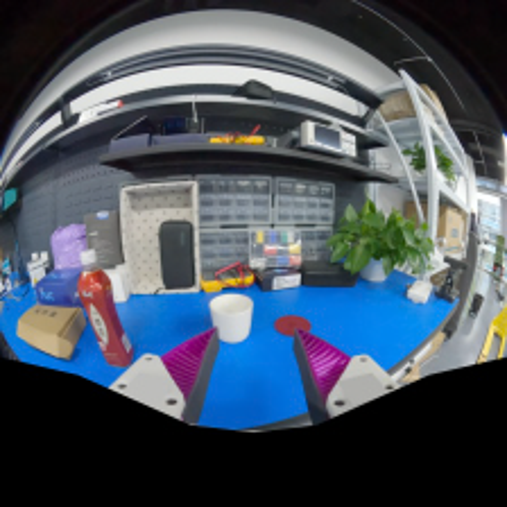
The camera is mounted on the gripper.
A gripper closing on the white cup at (236, 315) needs an opening of about 7.5 cm.
From the camera's viewpoint, the farther of the white cup at (236, 315) and the red disc is the red disc.
